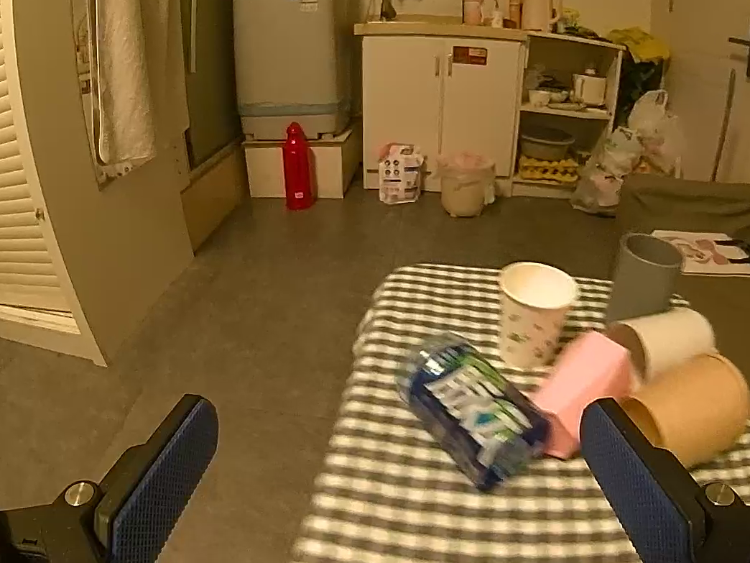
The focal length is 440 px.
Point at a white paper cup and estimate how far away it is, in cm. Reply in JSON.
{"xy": [535, 313], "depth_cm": 35.4}
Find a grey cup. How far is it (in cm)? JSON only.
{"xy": [644, 278], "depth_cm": 37.9}
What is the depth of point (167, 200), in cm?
133.4
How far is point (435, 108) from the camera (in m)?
1.863
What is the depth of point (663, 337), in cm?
32.7
